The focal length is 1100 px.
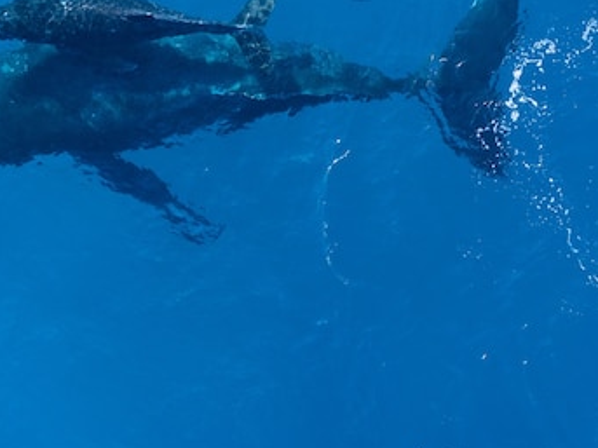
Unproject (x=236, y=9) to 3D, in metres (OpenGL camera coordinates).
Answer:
(-3.20, 10.93, -55.48)

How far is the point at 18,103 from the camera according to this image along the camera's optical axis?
52.4 meters

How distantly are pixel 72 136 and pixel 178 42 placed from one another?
6.83 metres

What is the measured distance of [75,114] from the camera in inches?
2052

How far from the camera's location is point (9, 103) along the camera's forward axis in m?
52.5

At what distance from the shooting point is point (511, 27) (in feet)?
168

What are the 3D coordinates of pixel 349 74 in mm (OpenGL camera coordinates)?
(2445, 7257, -52767)

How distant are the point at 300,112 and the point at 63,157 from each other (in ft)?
39.1

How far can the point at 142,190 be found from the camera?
53197 millimetres

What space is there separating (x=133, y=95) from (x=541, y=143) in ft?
63.7

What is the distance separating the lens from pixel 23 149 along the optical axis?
53.4 m

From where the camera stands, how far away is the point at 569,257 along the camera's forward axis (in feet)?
163

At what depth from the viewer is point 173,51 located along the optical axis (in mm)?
52288

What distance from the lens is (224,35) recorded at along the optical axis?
5259cm

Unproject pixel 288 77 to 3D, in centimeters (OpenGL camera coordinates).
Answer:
(-51, 704, -5244)
